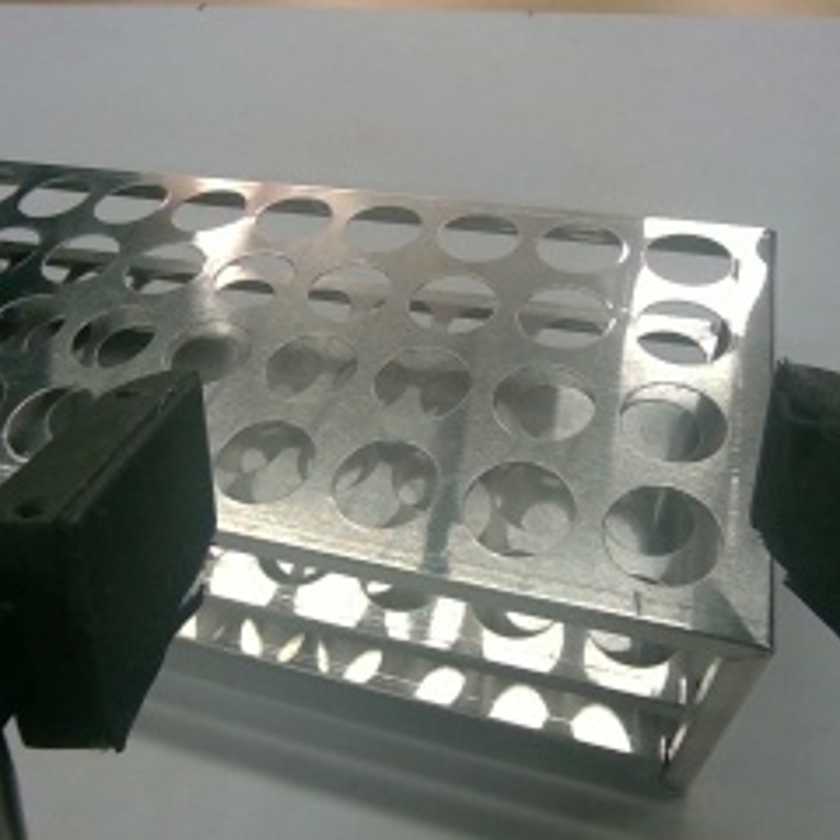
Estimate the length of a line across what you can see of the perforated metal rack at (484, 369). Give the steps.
Actual size ≈ 11.6 cm
Edges: (215, 646), (257, 182)
Size in pixels = sqrt((257 - 215)^2 + (646 - 182)^2) = 466 px
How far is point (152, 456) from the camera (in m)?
0.083
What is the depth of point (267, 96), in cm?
37.9
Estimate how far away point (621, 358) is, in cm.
14.1
